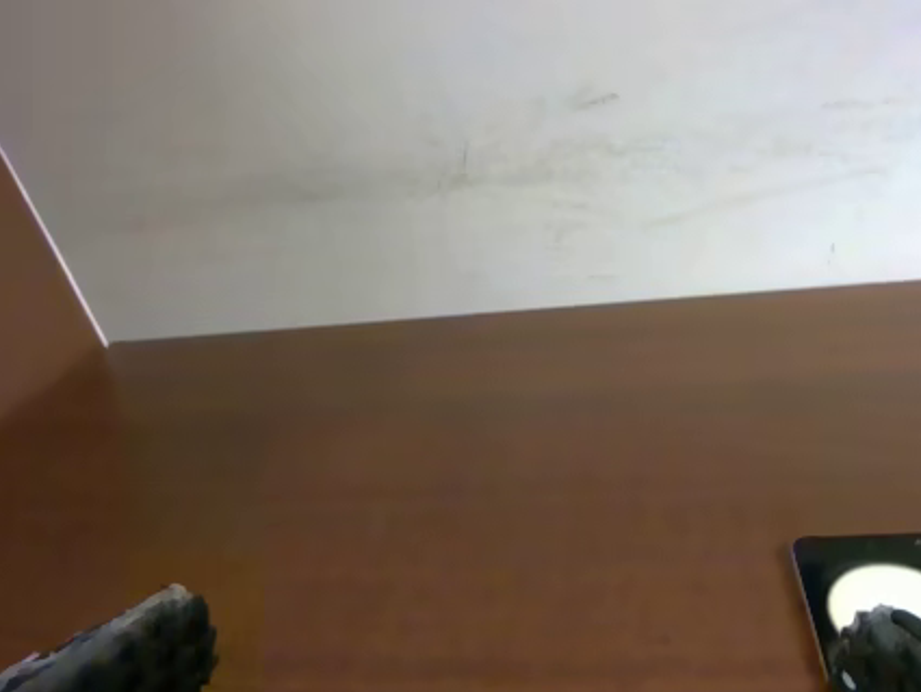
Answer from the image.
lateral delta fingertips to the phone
Right: 148 mm
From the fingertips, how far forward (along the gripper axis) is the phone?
177 mm
